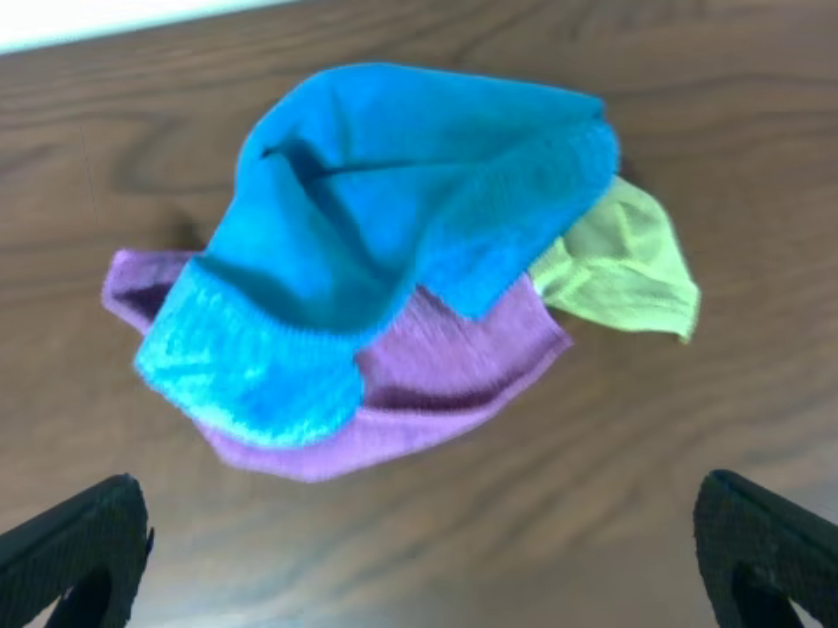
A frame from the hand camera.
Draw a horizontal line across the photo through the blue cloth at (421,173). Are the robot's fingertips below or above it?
below
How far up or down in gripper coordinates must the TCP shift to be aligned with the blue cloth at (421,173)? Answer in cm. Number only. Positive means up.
2.1
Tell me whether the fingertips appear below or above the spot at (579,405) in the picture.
below
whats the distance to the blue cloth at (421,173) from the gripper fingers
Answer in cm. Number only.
19.2
